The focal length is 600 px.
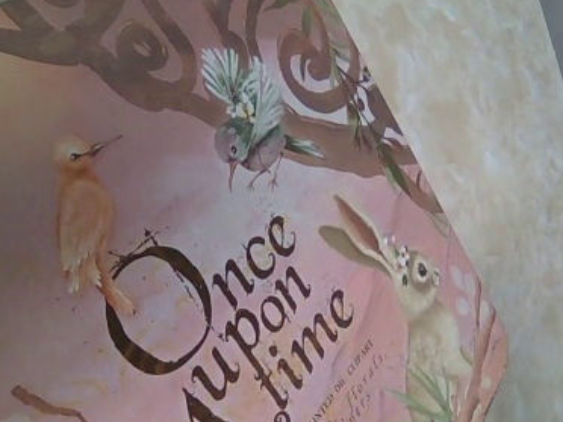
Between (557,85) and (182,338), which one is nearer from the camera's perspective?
(182,338)

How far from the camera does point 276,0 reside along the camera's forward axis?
0.171m

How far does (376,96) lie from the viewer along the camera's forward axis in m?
0.195

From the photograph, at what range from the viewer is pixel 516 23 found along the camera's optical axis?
50.5 cm

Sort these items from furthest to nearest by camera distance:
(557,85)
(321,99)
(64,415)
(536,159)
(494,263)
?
(557,85) > (536,159) > (494,263) > (321,99) > (64,415)

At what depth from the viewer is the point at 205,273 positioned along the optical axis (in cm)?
13.7

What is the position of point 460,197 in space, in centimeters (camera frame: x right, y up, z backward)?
(11.6, 0.9, -38.6)

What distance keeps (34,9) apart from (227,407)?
9.5 centimetres

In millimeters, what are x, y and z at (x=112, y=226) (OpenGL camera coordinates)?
(-35, -3, -123)

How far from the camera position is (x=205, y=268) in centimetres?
13.7

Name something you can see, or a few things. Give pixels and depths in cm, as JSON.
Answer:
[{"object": "lid", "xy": [183, 303], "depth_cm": 13.2}]

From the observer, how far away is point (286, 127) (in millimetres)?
164

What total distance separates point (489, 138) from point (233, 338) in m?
0.343

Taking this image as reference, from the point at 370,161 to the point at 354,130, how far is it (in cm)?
1.1

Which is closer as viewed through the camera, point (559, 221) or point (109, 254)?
point (109, 254)

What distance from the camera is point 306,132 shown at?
0.169m

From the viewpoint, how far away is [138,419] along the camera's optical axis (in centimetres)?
11.9

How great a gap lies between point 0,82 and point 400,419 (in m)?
0.137
